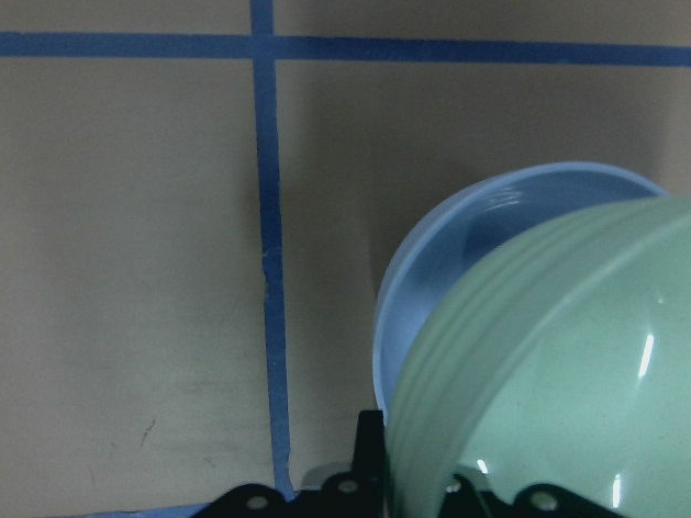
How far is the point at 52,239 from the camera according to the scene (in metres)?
0.235

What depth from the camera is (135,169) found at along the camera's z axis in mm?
232

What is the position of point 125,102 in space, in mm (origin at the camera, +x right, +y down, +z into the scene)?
(-96, -69, 224)

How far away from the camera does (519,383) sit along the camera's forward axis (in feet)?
0.546

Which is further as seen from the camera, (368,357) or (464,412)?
(368,357)

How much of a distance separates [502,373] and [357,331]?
167mm

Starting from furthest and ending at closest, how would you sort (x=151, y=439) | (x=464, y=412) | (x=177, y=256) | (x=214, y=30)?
(x=151, y=439) → (x=177, y=256) → (x=214, y=30) → (x=464, y=412)

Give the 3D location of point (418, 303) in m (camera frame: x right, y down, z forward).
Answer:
(0.035, 0.022, 0.249)

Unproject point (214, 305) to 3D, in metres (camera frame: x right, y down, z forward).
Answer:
(-0.065, 0.023, 0.254)

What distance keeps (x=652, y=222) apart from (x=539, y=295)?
3.0 cm

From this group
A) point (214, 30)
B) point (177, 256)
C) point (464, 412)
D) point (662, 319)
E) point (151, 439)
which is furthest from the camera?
point (151, 439)

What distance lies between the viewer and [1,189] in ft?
0.741

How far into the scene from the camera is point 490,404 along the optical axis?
0.342 feet

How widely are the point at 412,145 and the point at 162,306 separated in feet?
0.478

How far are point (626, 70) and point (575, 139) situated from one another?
0.042 m

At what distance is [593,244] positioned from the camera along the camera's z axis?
0.111 meters

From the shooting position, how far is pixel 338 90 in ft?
0.774

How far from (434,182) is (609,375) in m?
0.122

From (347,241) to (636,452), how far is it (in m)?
0.148

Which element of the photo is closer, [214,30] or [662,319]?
[662,319]

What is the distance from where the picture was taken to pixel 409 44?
0.235 m

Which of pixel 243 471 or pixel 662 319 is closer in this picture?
pixel 662 319

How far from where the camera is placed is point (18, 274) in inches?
9.30
